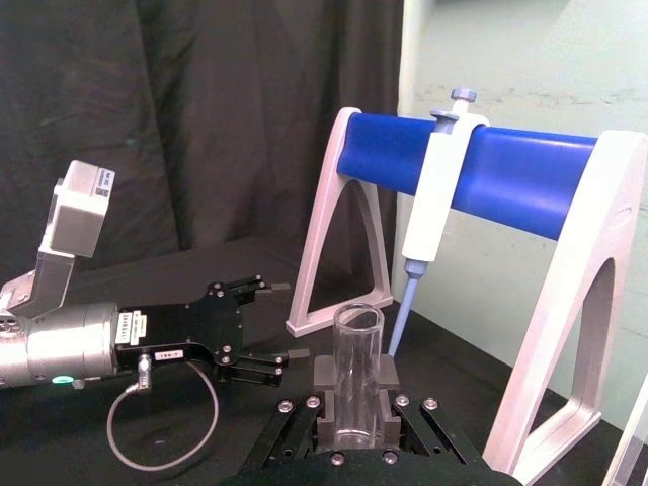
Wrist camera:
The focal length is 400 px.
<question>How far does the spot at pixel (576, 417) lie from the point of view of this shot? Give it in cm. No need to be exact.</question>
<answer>37</answer>
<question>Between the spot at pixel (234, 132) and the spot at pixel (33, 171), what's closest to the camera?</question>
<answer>spot at pixel (33, 171)</answer>
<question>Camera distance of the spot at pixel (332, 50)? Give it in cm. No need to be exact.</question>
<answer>76</answer>
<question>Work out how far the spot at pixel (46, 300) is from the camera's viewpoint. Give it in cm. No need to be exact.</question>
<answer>25</answer>
